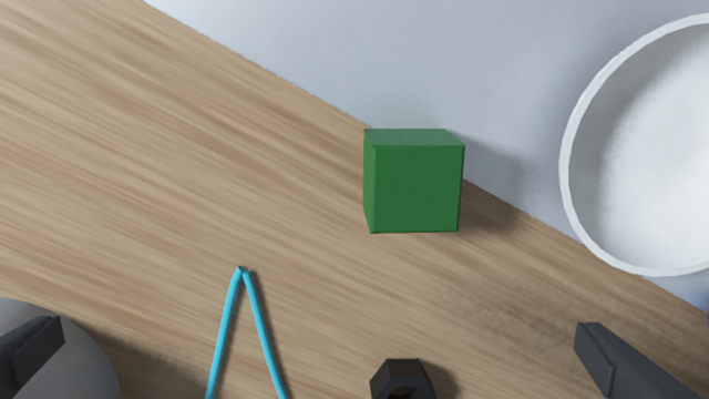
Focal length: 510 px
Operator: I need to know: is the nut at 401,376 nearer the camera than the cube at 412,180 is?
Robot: no
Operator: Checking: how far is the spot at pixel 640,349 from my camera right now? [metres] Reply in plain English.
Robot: The camera is separated from the spot at pixel 640,349 by 0.242 m.
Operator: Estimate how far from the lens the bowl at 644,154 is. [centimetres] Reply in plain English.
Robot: The bowl at 644,154 appears at a camera distance of 20.6 cm.
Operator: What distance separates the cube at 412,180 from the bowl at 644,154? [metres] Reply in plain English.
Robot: The distance separating the cube at 412,180 and the bowl at 644,154 is roughly 0.105 m.
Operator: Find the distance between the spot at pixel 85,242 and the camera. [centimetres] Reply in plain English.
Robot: The spot at pixel 85,242 lies at roughly 20.4 cm from the camera.
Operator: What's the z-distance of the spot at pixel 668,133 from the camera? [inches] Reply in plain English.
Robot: Relative to the camera, the spot at pixel 668,133 sits at a depth of 8.0 in.
